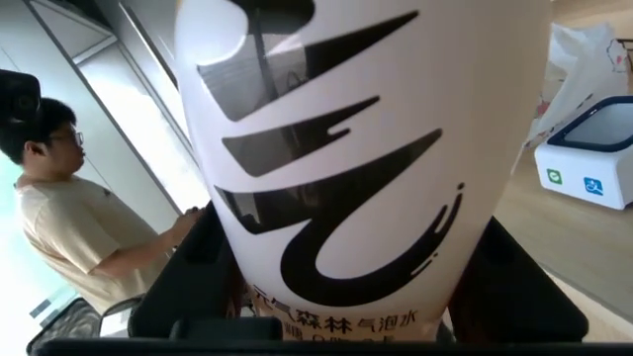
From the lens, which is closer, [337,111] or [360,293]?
[337,111]

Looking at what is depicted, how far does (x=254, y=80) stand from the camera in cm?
5.1

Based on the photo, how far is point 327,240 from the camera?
0.207 feet

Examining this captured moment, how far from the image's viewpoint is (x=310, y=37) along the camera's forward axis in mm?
47

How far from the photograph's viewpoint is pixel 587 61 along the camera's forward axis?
1.374ft

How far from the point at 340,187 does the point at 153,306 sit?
0.048 metres

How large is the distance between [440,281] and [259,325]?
0.041 m

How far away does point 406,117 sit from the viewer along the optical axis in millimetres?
50

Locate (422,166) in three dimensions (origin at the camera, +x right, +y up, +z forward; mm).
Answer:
(18, 2, 55)

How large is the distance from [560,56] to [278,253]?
24.08 inches

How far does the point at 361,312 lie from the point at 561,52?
59.8 centimetres

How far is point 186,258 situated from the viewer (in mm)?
81

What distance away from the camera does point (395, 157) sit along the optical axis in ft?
0.175

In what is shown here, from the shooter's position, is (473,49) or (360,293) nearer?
(473,49)

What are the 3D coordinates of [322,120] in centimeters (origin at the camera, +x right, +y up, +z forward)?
(0.1, 0.9, 5.1)

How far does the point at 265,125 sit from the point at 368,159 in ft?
0.059

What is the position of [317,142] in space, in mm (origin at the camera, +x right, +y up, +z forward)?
(0, 6, 53)

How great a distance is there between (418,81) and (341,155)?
0.053ft

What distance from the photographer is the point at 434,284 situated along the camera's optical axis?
73 mm

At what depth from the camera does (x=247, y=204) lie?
0.063 meters
